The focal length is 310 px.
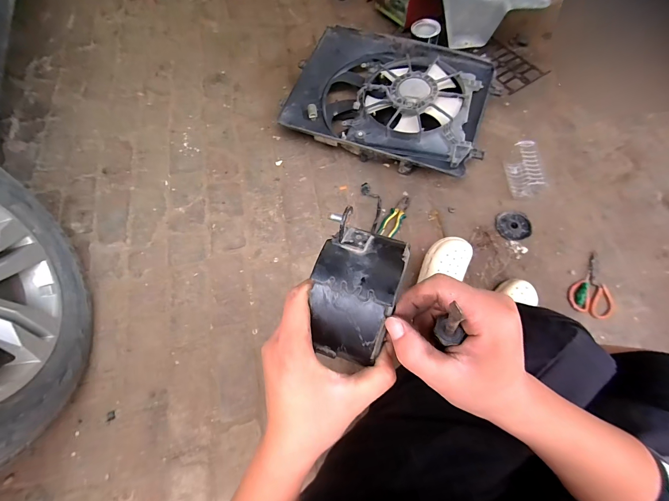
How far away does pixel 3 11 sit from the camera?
0.868 m

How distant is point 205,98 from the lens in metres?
1.161

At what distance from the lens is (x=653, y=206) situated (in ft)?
3.069

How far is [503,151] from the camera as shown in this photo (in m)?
1.017

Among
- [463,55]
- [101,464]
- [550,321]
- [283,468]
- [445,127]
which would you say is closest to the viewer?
[283,468]

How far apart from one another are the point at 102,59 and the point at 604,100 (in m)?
1.901

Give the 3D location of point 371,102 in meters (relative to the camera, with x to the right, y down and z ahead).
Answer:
(0.122, -0.495, 1.021)

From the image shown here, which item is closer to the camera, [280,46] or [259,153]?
[259,153]

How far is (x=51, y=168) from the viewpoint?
1.046 meters

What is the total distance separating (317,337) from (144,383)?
0.776 meters

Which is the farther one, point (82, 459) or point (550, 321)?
point (82, 459)

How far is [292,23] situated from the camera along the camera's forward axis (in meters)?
1.325

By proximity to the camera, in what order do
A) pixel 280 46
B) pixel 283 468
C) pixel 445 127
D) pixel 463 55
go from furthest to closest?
pixel 280 46, pixel 463 55, pixel 445 127, pixel 283 468

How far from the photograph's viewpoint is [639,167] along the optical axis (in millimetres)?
963

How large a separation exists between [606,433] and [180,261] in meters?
0.962

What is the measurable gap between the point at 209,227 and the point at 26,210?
1.358 feet

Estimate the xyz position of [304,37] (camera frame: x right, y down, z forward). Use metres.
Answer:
(-0.125, -0.882, 1.261)

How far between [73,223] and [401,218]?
102.9 cm

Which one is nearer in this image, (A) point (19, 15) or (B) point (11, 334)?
(B) point (11, 334)

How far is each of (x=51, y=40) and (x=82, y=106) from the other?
440 millimetres

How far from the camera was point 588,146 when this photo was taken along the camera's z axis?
1.026m

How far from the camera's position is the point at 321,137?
97.8cm

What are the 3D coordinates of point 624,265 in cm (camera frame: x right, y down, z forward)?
(82.3, 4.3, 86.8)
